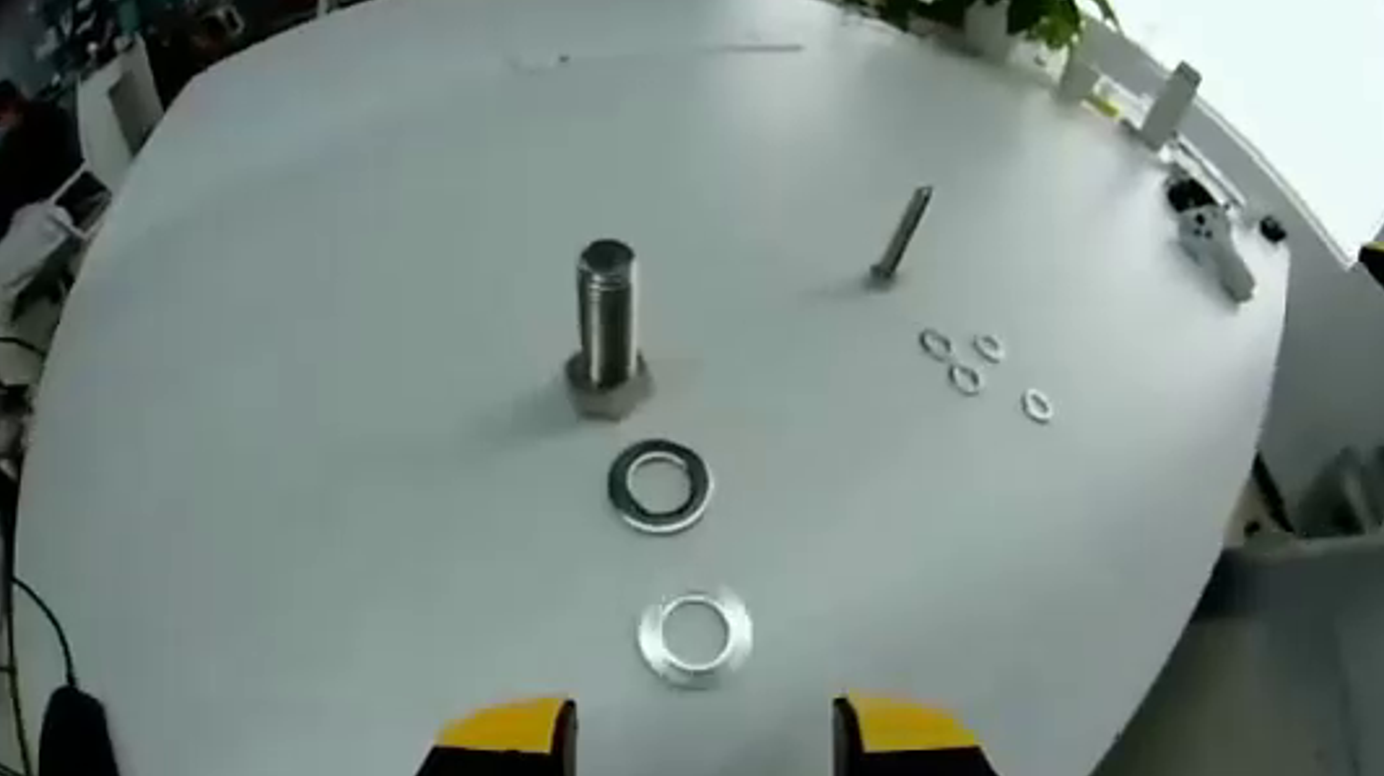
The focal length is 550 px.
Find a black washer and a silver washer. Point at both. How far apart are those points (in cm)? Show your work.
Black washer: pixel (653, 450), depth ≈ 19.9 cm
Silver washer: pixel (694, 676), depth ≈ 16.4 cm
Gap across the image ≈ 7.3 cm
Depth gap = 19.9 − 16.4 = 3.5 cm
Straight-line distance = √(gap across the image² + depth gap²) = √(7.3² + 3.5²) = 8.1 cm
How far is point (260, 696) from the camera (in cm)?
13.3
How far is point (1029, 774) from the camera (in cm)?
15.4
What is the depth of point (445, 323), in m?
0.218
